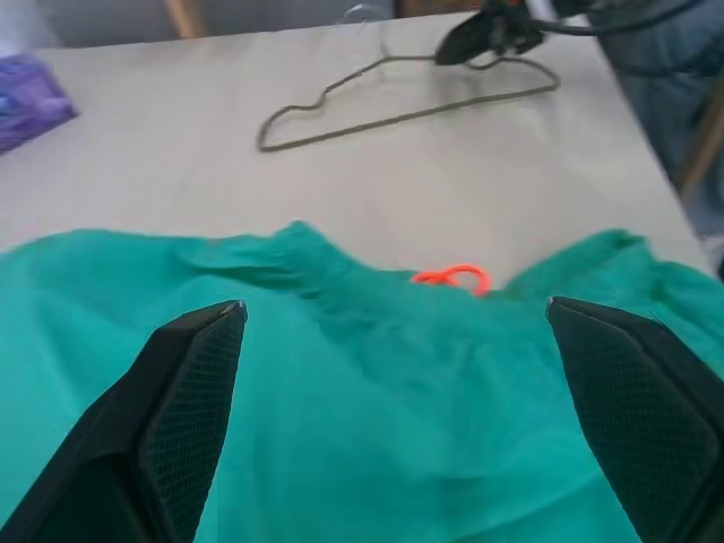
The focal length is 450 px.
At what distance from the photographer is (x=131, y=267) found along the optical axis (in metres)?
0.257

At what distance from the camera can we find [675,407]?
0.204ft

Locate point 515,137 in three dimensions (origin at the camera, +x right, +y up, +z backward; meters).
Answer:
(0.125, 0.111, -0.365)

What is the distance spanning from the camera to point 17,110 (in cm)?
48.4

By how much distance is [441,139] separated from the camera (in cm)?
37.9

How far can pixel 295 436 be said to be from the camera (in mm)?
184

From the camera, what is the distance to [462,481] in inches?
6.91

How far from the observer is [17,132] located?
19.14 inches

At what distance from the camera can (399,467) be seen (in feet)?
0.576

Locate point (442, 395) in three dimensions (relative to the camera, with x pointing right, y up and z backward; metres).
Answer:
(0.036, -0.055, -0.200)

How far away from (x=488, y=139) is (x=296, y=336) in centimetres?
25.2

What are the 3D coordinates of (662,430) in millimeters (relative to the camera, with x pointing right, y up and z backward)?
(44, -23, -65)

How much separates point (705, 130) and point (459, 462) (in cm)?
96.8

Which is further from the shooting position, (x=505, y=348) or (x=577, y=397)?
(x=505, y=348)

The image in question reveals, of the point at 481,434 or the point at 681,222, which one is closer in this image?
the point at 481,434

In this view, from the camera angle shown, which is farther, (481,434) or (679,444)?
(481,434)

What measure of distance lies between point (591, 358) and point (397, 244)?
0.732 feet

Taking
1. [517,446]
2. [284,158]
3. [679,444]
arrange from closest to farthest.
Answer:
[679,444]
[517,446]
[284,158]

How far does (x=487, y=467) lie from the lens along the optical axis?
0.178m

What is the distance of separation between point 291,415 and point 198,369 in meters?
0.121

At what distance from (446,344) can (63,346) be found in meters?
0.184

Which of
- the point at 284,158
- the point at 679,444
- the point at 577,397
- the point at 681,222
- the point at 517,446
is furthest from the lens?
the point at 284,158

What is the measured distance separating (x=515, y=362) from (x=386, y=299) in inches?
2.92
